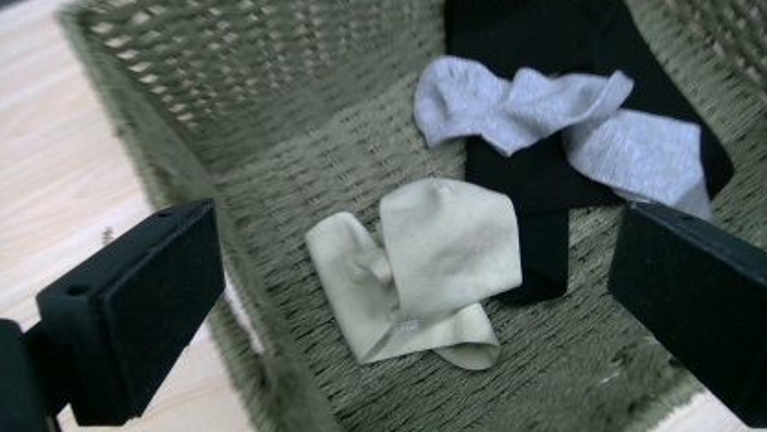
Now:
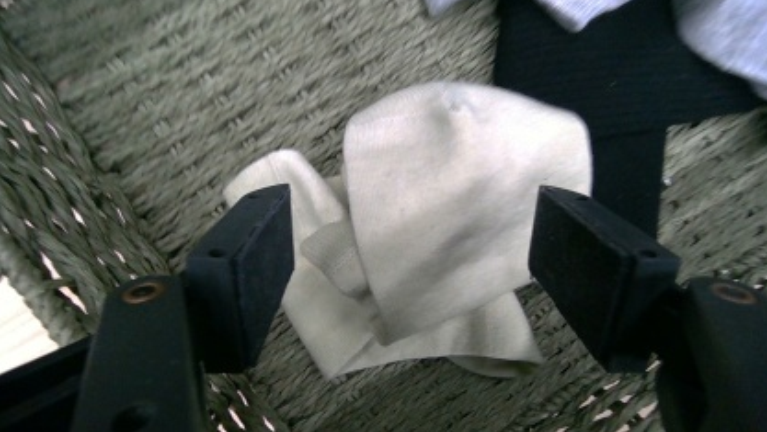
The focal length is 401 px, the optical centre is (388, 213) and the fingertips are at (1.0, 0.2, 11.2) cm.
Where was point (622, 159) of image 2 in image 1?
[542, 227]
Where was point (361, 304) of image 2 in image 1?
[386, 297]
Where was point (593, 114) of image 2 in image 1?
[521, 200]
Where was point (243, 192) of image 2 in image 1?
[318, 234]
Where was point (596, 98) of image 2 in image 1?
[523, 191]
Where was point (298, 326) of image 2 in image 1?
[342, 323]
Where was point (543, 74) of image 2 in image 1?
[491, 178]
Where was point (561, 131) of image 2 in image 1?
[498, 202]
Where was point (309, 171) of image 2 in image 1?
[358, 223]
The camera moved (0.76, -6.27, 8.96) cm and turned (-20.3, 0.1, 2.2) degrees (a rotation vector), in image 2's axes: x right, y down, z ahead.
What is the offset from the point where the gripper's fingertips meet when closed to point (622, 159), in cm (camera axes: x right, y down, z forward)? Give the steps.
Match in image 1: (542, 227)
Lens distortion: small
With the camera's turn undone = (542, 227) rotated by (20.3, -0.1, -2.2) degrees = (547, 74)
Parallax in y = 74 − 159 = -85 px
Pixels from centre = 74 − 213 = -139 px
Depth = (focal length × move down − pixels from centre × move ahead) ÷ parallax = (401 × (-6.27) − (-139) × 8.96) ÷ (-85) = (-2514.27 − (-1245.44)) ÷ (-85) = -1268.83 ÷ (-85) = 14.9 cm
Right of the camera = (x − centre x) × depth ÷ focal length = (622 − 388) × 14.9 ÷ 401 = 8.7 cm
Down from the camera = (y − centre y) × depth ÷ focal length = (159 − 213) × 14.9 ÷ 401 = -2.0 cm
From the fingertips = (right, down, depth) − fingertips = (8.7, -2.0, 14.9) − (1.0, 0.2, 11.2) = (7.7, -2.2, 3.7) cm
Would closing now pinch that exact spot? no
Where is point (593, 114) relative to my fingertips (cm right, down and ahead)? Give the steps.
Match in image 1: (521, 200)
Lens distortion: small
With the camera's turn undone = (521, 200) rotated by (20.3, -0.1, -2.2) degrees = (527, 44)
Parallax in y = 44 − 114 = -70 px
Pixels from centre = 44 − 213 = -169 px
Depth = (focal length × move down − pixels from centre × move ahead) ÷ parallax = (401 × (-6.27) − (-169) × 8.96) ÷ (-70) = (-2514.27 − (-1514.24)) ÷ (-70) = -1000.03 ÷ (-70) = 14.3 cm
Right of the camera = (x − centre x) × depth ÷ focal length = (593 − 388) × 14.3 ÷ 401 = 7.3 cm
Down from the camera = (y − centre y) × depth ÷ focal length = (114 − 213) × 14.3 ÷ 401 = -3.5 cm
From the fingertips = (right, down, depth) − fingertips = (7.3, -3.5, 14.3) − (1.0, 0.2, 11.2) = (6.3, -3.7, 3.1) cm
Would closing now pinch that exact spot? no
